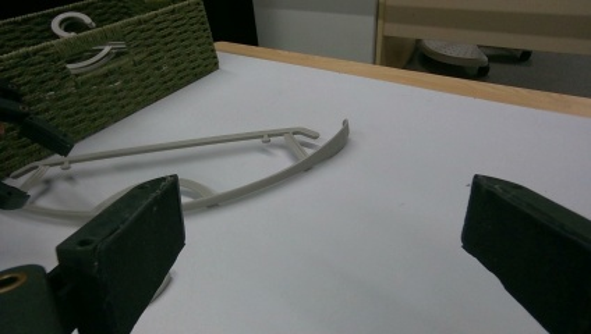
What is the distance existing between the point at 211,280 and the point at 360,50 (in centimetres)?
149.6

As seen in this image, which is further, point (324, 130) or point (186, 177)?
point (324, 130)

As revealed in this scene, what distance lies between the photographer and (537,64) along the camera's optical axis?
1.68m

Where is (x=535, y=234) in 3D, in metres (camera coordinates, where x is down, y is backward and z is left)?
(0.015, -0.068, -0.054)

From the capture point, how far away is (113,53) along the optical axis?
1.350ft

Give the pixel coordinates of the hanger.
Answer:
[279,176]

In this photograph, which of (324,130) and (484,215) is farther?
(324,130)

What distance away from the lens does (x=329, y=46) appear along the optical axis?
1577mm

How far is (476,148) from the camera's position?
0.31 meters

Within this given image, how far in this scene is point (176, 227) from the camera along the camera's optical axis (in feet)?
0.28

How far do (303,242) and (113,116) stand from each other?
13.76 inches

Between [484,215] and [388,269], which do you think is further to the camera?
[388,269]

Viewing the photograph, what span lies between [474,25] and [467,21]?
0.106 feet

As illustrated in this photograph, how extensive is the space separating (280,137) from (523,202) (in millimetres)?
306

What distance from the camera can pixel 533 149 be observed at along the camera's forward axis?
0.30 m

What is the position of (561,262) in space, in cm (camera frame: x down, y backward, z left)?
(2.0, -6.3, -5.6)

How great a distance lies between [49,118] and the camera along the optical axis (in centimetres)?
37.4

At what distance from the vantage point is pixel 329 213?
268 mm
